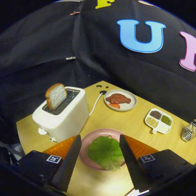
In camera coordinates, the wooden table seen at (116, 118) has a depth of 0.433 m.
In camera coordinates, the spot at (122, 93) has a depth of 0.592 m.
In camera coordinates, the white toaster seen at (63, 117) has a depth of 0.234 m.
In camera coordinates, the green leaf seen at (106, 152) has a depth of 0.233 m.
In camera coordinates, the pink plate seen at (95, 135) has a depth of 0.318 m.
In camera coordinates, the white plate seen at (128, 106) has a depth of 0.501 m.
